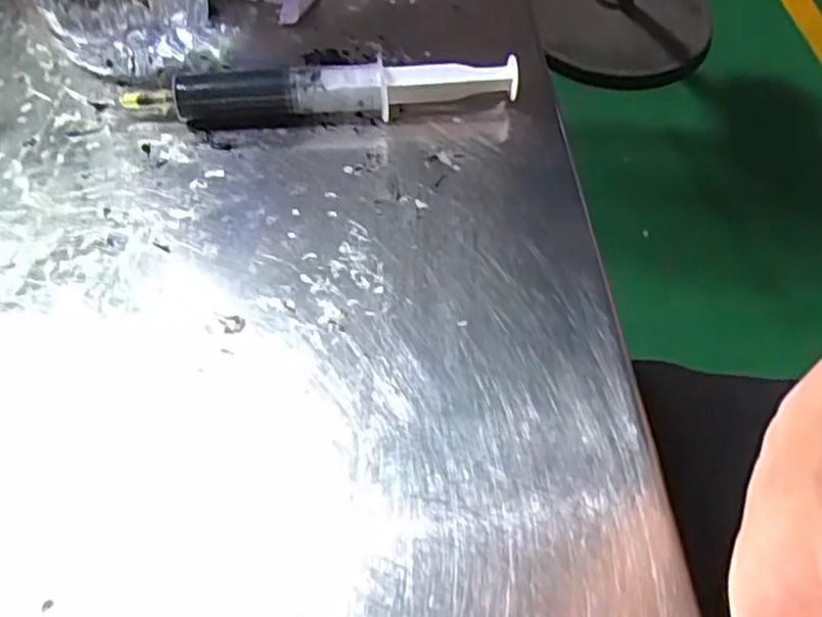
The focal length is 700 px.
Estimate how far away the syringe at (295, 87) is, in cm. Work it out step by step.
Opposite edges: (121, 95), (519, 85)
Actual span ≈ 14.9 cm
Span in pixels = √((519 − 121)² + (95 − 85)²) = 398 px
Depth = focal length × actual span / span in pixels = 700 × 14.9 / 398 = 26.2 cm
